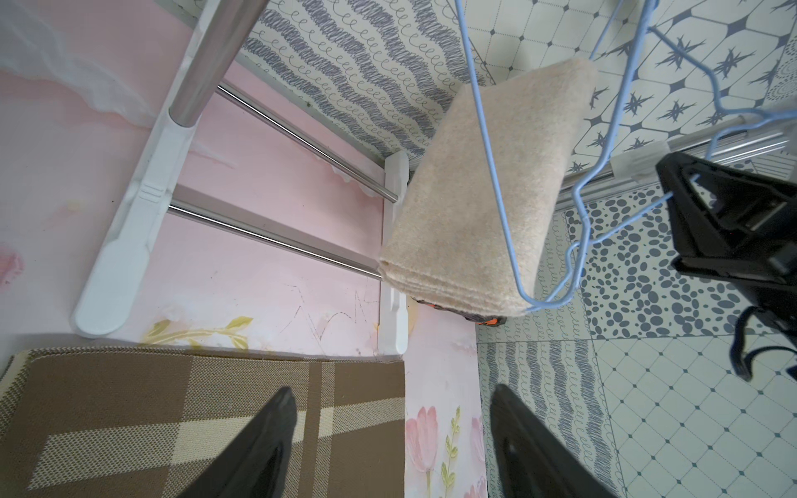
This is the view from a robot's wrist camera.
### How far past the fingertips, in the pointing direction, is the cloth at (444,258)?
a. 12.5 centimetres
b. 19.7 centimetres
c. 31.2 centimetres
b

### You're trying to reach the cloth at (444,258). Move left or right?
a. right
b. left
a

